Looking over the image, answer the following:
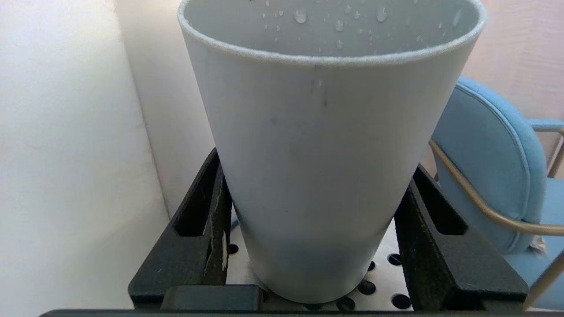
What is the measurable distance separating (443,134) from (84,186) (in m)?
0.73

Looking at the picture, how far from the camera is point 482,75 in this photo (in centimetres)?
87.8

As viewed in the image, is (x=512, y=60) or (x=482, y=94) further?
(x=512, y=60)

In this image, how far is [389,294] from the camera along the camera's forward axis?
0.14 metres

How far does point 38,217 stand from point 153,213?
0.04 m

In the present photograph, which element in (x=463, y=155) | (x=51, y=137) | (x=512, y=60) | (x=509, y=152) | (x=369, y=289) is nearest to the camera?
(x=51, y=137)

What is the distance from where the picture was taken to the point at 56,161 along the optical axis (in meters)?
0.09

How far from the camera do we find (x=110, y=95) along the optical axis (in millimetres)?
106

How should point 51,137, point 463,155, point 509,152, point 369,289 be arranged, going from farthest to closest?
point 463,155 → point 509,152 → point 369,289 → point 51,137

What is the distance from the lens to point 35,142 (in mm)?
85

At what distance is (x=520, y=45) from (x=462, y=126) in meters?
0.48

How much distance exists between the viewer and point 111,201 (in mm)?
106

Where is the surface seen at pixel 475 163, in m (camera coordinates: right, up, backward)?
(0.382, -0.007, -0.568)

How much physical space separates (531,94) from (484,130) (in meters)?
0.56

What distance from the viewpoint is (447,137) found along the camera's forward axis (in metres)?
0.65

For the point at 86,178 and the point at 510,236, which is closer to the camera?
the point at 86,178

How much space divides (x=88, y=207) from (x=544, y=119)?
3.784 ft

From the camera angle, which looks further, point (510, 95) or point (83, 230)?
point (510, 95)

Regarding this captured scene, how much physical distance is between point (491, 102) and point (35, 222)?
600mm

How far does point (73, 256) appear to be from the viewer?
10.5 cm

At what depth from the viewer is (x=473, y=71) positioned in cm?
88.0

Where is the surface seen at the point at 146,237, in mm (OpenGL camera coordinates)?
(-58, -32, -119)

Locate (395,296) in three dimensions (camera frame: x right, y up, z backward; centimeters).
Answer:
(5.4, -6.6, -13.8)
